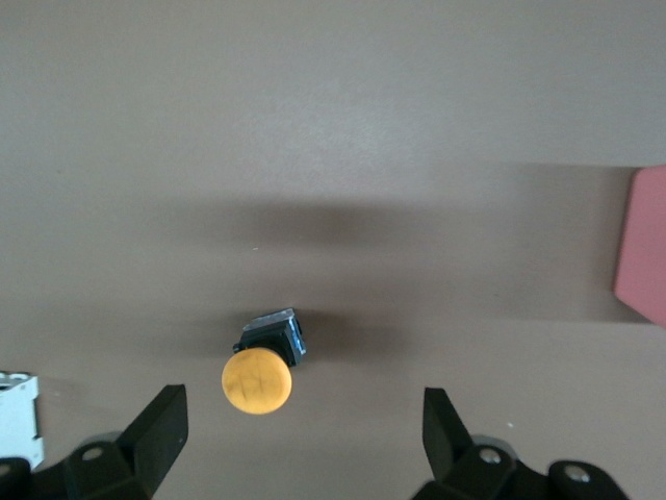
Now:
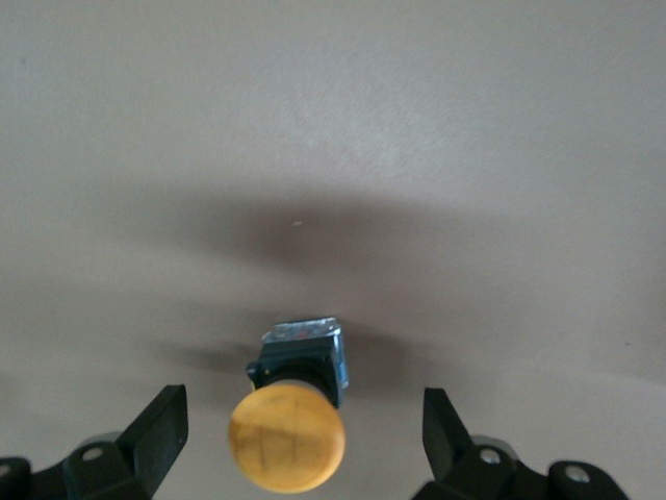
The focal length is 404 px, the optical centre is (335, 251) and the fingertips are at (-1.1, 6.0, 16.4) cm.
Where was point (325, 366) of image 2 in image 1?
[282, 339]
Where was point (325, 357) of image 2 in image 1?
[281, 333]
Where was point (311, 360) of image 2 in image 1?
[273, 336]
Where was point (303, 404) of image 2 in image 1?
[261, 357]
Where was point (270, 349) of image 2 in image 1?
[247, 333]
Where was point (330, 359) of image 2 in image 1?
[285, 334]
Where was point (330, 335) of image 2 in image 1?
[286, 319]
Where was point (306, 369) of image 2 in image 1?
[270, 342]
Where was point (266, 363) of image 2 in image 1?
[245, 342]
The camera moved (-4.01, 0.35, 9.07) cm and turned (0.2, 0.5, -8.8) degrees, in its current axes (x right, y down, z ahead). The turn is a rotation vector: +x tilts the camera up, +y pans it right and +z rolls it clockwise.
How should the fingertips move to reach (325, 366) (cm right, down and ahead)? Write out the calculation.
Same point in image 1: (282, 339)
Lens distortion: small
Without the rotation = (282, 339) rotated by (-0.2, -0.5, 8.8) degrees = (265, 331)
Parallax in x = 265 − 325 = -60 px
Pixels from centre = 265 − 335 = -70 px
Depth = (focal length × move right − pixels from centre × move ahead) / parallax = (404 × (-4.01) − (-70) × 9.07) / (-60) = (-1620.04 − (-634.9)) / (-60) = -985.14 / (-60) = 16.4 cm
Right of the camera = (x − centre x) × depth / focal length = (325 − 335) × 16.4 / 404 = -0.4 cm
Down from the camera = (y − centre y) × depth / focal length = (366 − 251) × 16.4 / 404 = 4.7 cm
Offset = (right, down, depth) − fingertips = (-0.4, 4.7, 16.4) − (-1.1, 6.0, 16.4) = (0.7, -1.3, 0.0) cm
Would the fingertips close on that exact spot? maybe
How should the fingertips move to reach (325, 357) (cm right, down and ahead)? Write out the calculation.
Same point in image 1: (281, 333)
Lens distortion: small
Without the rotation = (281, 333) rotated by (-0.2, -0.5, 8.8) degrees = (265, 325)
Parallax in x = 265 − 325 = -60 px
Pixels from centre = 265 − 335 = -70 px
Depth = (focal length × move right − pixels from centre × move ahead) / parallax = (404 × (-4.01) − (-70) × 9.07) / (-60) = (-1620.04 − (-634.9)) / (-60) = -985.14 / (-60) = 16.4 cm
Right of the camera = (x − centre x) × depth / focal length = (325 − 335) × 16.4 / 404 = -0.4 cm
Down from the camera = (y − centre y) × depth / focal length = (357 − 251) × 16.4 / 404 = 4.3 cm
Offset = (right, down, depth) − fingertips = (-0.4, 4.3, 16.4) − (-1.1, 6.0, 16.4) = (0.7, -1.7, 0.0) cm
Would the fingertips close on that exact spot? maybe
